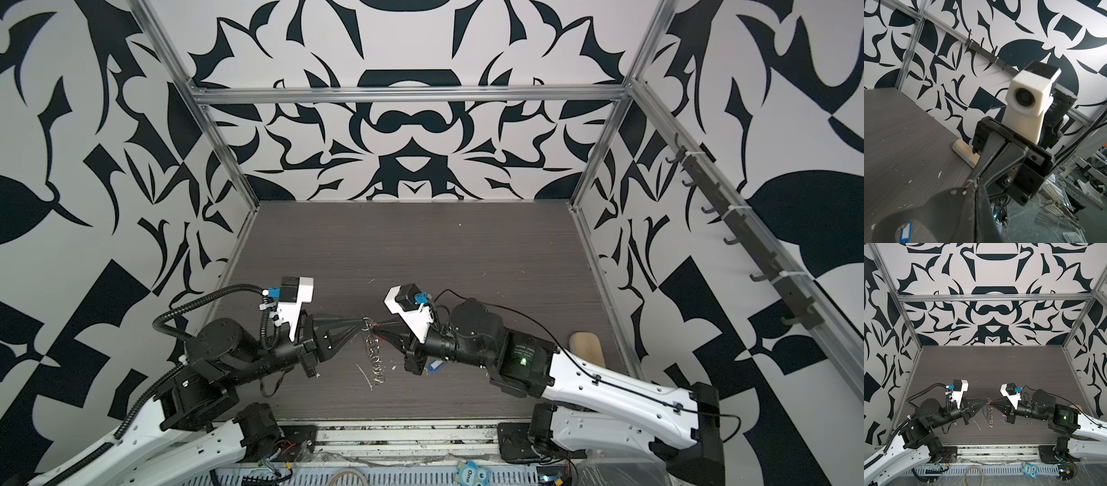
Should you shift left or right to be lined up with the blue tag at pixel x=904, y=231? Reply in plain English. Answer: Left, I think.
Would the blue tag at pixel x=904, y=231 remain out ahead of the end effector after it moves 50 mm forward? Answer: yes
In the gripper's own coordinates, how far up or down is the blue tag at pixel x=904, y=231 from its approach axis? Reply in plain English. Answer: Moving 304 mm down aligns it.
